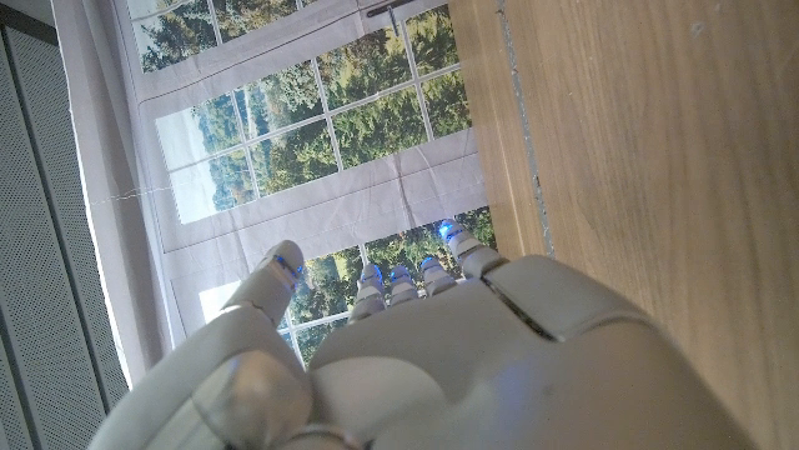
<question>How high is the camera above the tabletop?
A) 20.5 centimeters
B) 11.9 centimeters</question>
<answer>B) 11.9 centimeters</answer>
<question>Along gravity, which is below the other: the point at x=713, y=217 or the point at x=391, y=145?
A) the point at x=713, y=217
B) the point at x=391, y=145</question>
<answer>A) the point at x=713, y=217</answer>
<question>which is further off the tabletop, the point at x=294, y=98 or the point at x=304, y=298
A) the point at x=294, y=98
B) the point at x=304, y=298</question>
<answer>B) the point at x=304, y=298</answer>
